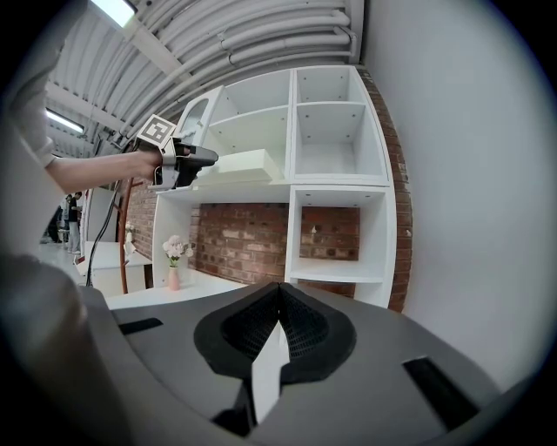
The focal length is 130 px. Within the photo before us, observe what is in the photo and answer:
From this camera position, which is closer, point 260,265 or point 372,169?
point 372,169

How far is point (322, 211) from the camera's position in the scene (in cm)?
63.6

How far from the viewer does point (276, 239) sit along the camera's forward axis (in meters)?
0.69

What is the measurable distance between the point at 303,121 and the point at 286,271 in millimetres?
569

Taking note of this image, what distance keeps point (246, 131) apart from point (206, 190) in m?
0.34

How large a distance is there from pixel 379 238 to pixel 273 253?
49.5cm

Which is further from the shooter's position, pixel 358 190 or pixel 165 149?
pixel 358 190

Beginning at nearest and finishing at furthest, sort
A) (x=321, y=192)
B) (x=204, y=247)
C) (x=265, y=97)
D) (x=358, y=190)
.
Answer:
(x=358, y=190)
(x=321, y=192)
(x=265, y=97)
(x=204, y=247)

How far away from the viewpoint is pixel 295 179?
0.37 meters

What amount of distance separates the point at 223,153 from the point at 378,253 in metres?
0.81

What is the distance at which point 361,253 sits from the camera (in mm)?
464

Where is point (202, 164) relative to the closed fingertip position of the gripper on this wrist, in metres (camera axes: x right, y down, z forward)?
(-0.179, -0.185, 0.171)

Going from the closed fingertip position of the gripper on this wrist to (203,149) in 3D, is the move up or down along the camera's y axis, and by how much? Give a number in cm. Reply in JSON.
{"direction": "up", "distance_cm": 21.6}

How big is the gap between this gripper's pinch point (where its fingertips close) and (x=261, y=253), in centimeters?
61.4

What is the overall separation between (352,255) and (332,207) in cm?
25.5

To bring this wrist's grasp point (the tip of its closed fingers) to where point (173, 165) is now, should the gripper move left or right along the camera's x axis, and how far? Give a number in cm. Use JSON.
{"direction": "left", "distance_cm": 21.6}

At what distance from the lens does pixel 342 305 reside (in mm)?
66

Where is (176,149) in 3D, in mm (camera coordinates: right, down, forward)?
(-222, -150, 221)

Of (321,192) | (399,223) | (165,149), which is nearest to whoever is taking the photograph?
(165,149)

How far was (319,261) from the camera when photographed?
1.728 ft

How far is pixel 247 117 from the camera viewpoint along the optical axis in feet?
1.51

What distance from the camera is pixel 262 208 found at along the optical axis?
72.1 cm

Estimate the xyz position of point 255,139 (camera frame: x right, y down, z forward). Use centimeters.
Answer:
(-12.5, -40.9, 61.5)

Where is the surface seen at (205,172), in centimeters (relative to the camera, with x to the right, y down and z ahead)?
(-22.5, -14.3, 35.9)

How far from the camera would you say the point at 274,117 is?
0.46m

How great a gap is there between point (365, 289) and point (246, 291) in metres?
0.50

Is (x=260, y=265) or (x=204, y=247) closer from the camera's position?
(x=260, y=265)
